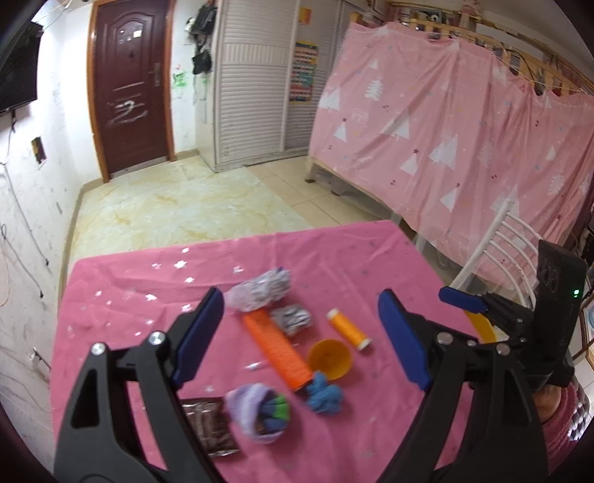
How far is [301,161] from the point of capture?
244.8cm

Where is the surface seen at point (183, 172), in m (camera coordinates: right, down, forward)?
(-1.167, -0.624, 2.022)

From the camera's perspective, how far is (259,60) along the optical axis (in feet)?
5.18

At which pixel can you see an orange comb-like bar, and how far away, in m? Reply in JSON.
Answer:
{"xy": [277, 347], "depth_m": 0.197}

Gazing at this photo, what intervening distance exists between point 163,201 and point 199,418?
1867 millimetres

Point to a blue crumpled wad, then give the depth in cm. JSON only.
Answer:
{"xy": [325, 396], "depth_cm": 16.0}

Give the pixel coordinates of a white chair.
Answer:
(498, 253)

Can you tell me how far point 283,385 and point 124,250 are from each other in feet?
5.07

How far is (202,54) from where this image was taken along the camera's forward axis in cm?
128.9

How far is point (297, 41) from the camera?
1657 mm

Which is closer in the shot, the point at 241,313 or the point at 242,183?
the point at 241,313

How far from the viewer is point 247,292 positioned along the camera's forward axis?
212 millimetres

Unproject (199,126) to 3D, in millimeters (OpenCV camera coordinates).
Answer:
(-1034, -1110, 2004)

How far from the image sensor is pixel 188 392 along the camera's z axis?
162 millimetres

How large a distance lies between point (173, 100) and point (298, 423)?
2619mm

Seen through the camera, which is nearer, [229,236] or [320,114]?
[229,236]

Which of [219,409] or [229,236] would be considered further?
[229,236]

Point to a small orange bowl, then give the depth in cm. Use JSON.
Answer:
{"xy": [330, 359], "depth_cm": 19.5}

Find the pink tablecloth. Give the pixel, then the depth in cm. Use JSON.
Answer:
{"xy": [149, 290], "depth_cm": 24.0}

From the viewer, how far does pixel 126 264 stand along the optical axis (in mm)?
258

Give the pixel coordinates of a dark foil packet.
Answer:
(212, 427)

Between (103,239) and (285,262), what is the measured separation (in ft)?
5.57

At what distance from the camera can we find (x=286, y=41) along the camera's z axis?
1.57m
